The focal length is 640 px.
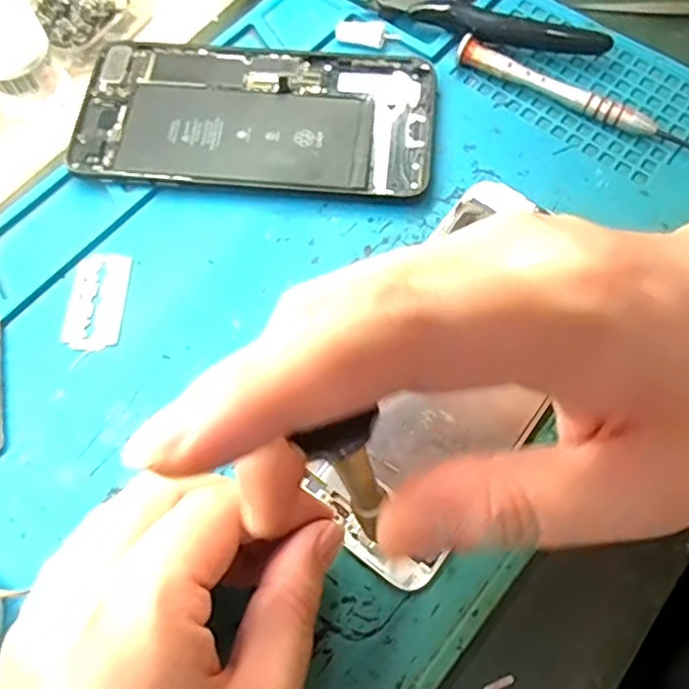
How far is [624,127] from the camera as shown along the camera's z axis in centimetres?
27.7

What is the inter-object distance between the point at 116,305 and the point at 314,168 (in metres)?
0.100

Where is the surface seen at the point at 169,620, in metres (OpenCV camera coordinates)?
(-0.038, 0.061, 0.140)

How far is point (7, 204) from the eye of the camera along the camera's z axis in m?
0.278

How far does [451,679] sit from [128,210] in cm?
21.6

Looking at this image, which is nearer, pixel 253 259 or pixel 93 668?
pixel 93 668

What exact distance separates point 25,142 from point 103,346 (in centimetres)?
12.2

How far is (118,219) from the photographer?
0.883 feet

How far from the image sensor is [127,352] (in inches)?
9.81

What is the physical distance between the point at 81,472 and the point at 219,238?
106 mm

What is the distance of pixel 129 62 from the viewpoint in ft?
0.969

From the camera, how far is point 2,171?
29.5 cm

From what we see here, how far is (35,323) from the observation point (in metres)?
0.252

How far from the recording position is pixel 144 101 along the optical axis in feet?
0.944

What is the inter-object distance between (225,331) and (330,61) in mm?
139

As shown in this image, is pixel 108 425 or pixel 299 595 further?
pixel 108 425

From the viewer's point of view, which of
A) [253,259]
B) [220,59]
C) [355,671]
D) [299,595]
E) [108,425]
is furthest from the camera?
[220,59]

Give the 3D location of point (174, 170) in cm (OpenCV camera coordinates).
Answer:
(-7.2, -7.4, 27.2)

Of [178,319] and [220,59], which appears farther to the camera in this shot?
[220,59]

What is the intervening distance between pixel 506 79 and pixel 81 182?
0.635 ft

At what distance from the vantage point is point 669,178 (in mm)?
270

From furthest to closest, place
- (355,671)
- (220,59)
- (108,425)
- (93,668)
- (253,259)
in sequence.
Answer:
(220,59) → (253,259) → (108,425) → (355,671) → (93,668)

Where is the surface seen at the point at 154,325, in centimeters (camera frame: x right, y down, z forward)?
(-7.5, -0.8, 25.4)
